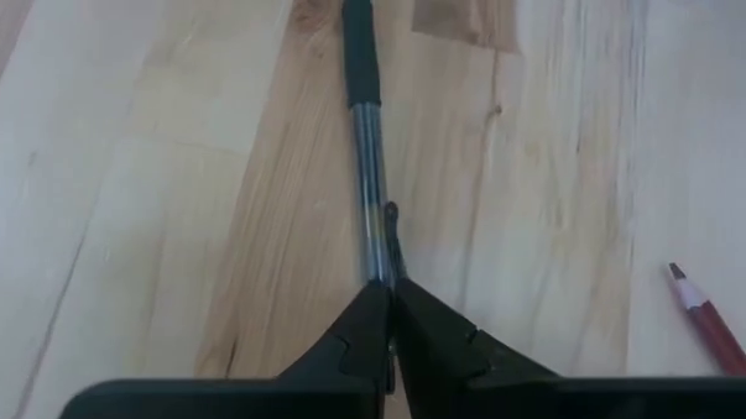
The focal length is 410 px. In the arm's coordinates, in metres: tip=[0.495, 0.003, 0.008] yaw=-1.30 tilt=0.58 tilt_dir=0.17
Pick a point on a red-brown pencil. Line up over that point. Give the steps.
Red-brown pencil: at (719, 340)
Spot straight below the gripper: (376, 294)
Gap right in the image ≈ 0.110 m
Gap up in the image ≈ -0.014 m
Image right, in the arm's axes = (cos(yaw), sin(yaw)) = (cos(-1.30), sin(-1.30)) = (0.267, -0.964)
Image up, in the arm's axes = (-sin(yaw), cos(yaw)) = (0.964, 0.267)
Move = gap right * image right + gap up * image up = 0.110 * (0.267, -0.964) + (-0.014) * (0.964, 0.267) = (0.016, -0.110) m
New position = tip + move = (0.495, 0.003) + (0.016, -0.110) = (0.511, -0.107) m
Distance to move = sqrt(0.016^2 + (-0.110)^2) = 0.111 m
Lined up before moving (within 0.02 m)? 0.111 >= 0.02, so no
